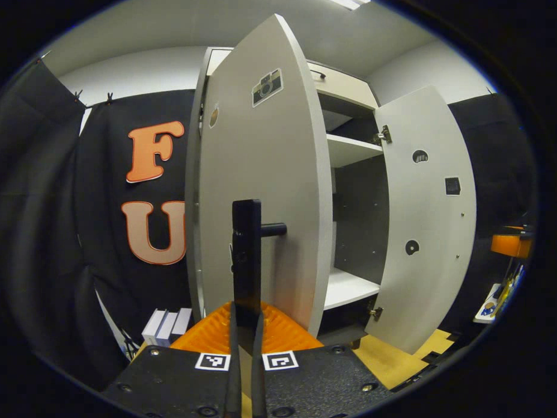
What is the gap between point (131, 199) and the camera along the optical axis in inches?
16.34

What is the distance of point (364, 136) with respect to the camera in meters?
0.336

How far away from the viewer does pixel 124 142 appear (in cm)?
39.8

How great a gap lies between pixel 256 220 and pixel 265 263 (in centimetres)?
4.9

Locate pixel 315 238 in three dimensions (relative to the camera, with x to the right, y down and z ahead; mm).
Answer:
(21, 18, 103)

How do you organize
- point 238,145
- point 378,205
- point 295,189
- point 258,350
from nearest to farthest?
point 258,350 < point 295,189 < point 238,145 < point 378,205

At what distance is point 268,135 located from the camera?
133 millimetres

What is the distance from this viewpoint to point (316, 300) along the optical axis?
0.332ft

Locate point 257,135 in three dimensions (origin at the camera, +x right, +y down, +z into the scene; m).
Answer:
(-0.015, -0.067, 0.142)

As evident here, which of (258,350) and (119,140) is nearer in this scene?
(258,350)

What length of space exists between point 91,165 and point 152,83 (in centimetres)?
38.1

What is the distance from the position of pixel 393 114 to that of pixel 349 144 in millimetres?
114

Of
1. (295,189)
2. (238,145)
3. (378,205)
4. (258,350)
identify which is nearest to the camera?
(258,350)

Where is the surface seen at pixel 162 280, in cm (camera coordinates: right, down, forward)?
(-32.6, 24.0, 44.6)

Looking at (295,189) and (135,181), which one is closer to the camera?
(295,189)

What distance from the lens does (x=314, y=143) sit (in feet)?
0.336

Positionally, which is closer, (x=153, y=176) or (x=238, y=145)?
(x=238, y=145)

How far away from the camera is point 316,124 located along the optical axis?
0.104 m

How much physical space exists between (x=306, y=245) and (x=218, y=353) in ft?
0.268

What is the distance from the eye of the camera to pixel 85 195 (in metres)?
0.352

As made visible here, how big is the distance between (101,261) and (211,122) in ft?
1.840

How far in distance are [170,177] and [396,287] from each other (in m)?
0.592

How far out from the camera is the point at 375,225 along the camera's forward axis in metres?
0.337
